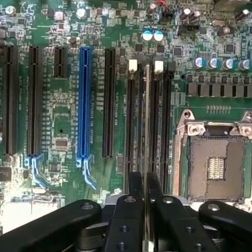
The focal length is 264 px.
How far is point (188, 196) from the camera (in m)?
0.228
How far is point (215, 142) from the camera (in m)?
0.228
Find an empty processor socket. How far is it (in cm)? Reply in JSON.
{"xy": [216, 160], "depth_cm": 22.9}
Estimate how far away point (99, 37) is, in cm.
22.3
